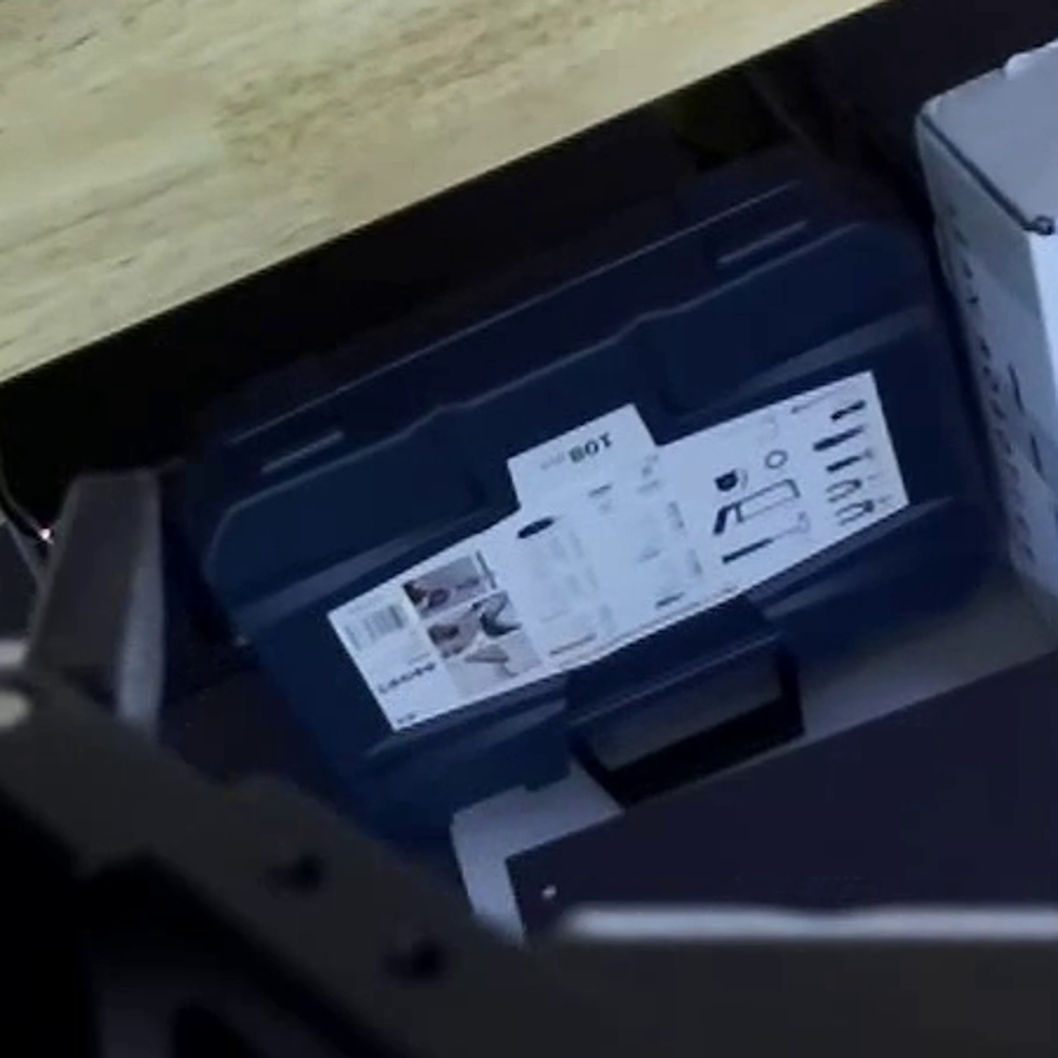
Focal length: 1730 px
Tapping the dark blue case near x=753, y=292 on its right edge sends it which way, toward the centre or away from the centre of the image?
toward the centre

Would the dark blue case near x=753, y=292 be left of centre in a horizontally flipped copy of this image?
yes

